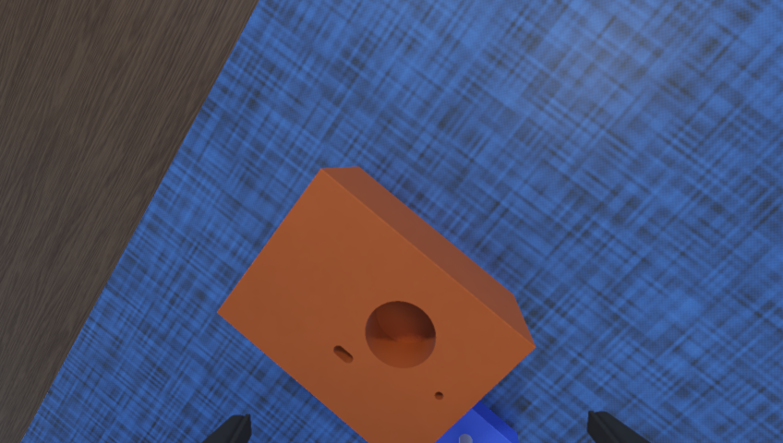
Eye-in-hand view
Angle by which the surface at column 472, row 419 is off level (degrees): 0°
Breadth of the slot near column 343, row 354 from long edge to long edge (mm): 5 millimeters
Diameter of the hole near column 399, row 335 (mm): 34 millimeters
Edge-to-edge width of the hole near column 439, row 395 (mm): 4 millimeters
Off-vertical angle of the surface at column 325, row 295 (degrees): 90°
